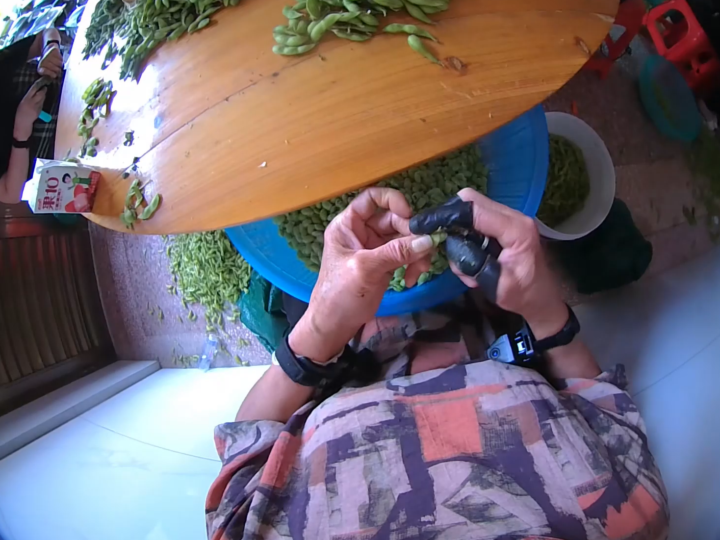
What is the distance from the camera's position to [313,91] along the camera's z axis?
0.772 feet

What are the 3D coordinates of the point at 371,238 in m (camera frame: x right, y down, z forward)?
(0.010, -0.027, 0.264)

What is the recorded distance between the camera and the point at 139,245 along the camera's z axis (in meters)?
1.162

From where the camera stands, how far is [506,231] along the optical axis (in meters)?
0.205

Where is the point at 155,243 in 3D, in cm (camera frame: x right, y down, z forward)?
(-94.0, -11.2, 114.6)

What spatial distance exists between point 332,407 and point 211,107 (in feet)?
1.053

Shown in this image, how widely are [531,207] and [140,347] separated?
1.693 metres

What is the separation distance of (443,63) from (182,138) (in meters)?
0.274

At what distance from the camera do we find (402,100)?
0.740 feet

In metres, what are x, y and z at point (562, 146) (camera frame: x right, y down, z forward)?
(0.547, -0.326, 0.628)

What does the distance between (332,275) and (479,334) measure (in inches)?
7.60

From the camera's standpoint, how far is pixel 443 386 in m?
0.250

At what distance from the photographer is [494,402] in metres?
0.220

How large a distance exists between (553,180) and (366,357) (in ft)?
2.383

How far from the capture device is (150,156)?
0.270 meters

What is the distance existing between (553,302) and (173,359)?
150.8 centimetres

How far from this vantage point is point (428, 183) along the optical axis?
377mm

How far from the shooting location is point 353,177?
0.244 metres
